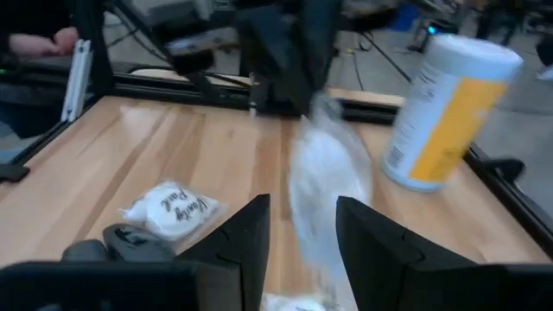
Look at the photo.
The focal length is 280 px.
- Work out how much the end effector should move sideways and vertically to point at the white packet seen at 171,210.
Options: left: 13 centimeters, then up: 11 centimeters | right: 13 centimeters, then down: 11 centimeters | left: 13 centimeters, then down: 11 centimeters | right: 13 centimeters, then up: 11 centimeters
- left: 13 centimeters, then down: 11 centimeters
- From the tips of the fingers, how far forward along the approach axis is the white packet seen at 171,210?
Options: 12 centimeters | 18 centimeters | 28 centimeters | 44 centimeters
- 18 centimeters
